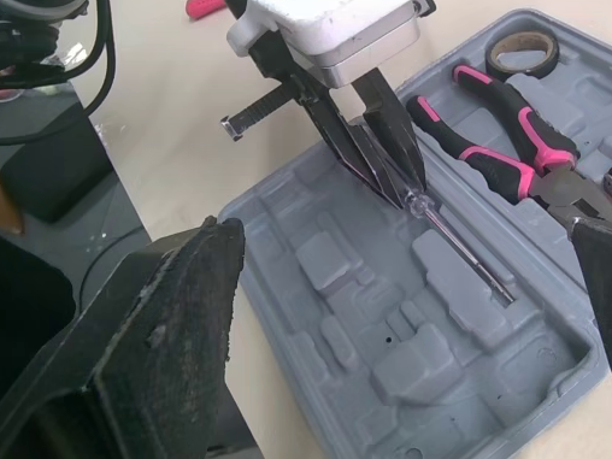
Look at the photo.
Operator: Sweeping your eyes across this photo in one direction, from which side, right or left, should you start so that the perforated pink screwdriver @ column 201, row 6 is seen before the tape roll? Return JSON.
Robot: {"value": "left"}
Operator: Which way, left or right, should the view swing so the shot moves off the tape roll and onto the perforated pink screwdriver @ column 201, row 6? Return JSON.
Robot: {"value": "left"}
Operator: Turned upside down by a half turn, would the image show the frontmost screwdriver @ column 418, row 202 in its left half? Return JSON.
Robot: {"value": "yes"}
Operator: To touch the tape roll, would the camera have to travel farther than the perforated pink screwdriver @ column 201, row 6 is from it? Return JSON.
Robot: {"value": "no"}
Operator: Assuming the perforated pink screwdriver @ column 201, row 6 and the tape roll were identical in real size, which would cover fewer pixels, the tape roll or the perforated pink screwdriver @ column 201, row 6? Return JSON.
Robot: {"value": "the perforated pink screwdriver"}
